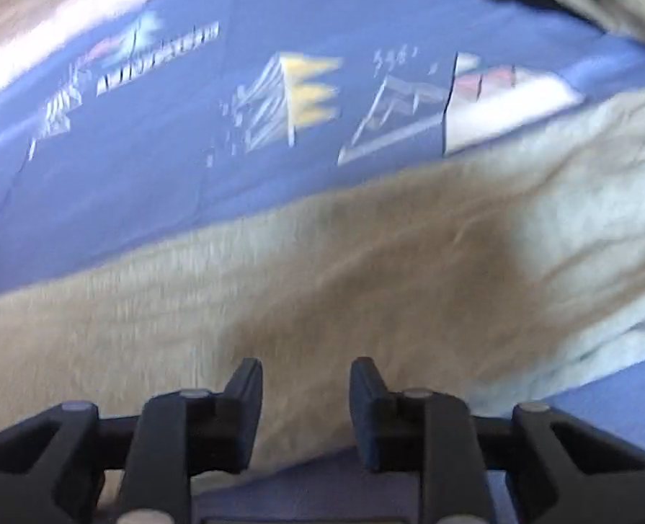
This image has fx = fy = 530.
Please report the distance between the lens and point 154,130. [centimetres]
43.0 cm, roughly.
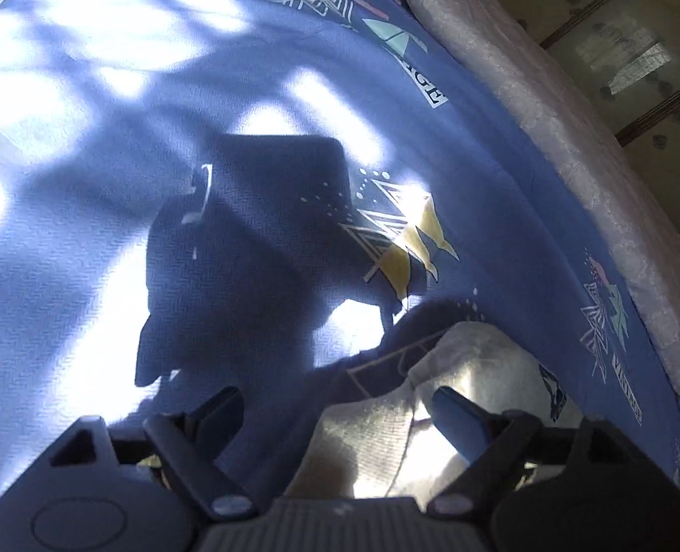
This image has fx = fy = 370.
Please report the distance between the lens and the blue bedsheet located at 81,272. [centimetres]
14.0 cm, roughly.
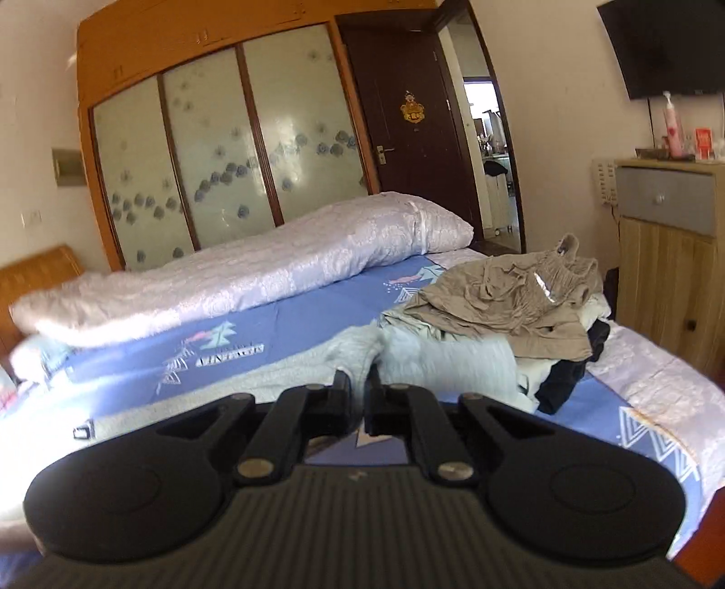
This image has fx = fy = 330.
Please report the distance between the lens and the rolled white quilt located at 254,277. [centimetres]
97.5 cm, roughly.
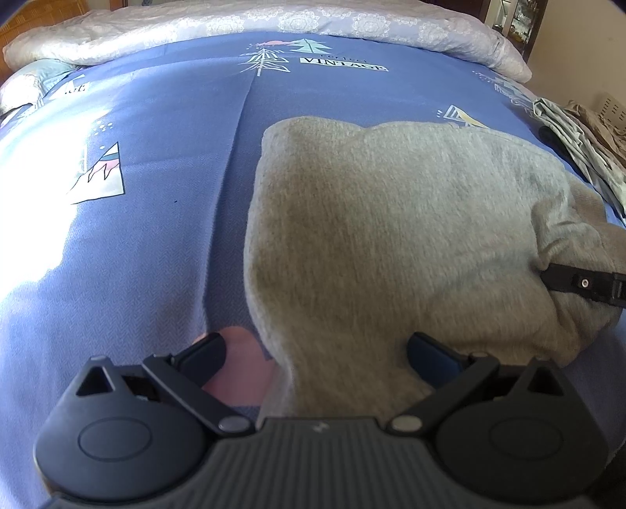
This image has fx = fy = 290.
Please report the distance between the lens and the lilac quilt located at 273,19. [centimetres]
52.9 cm, roughly.
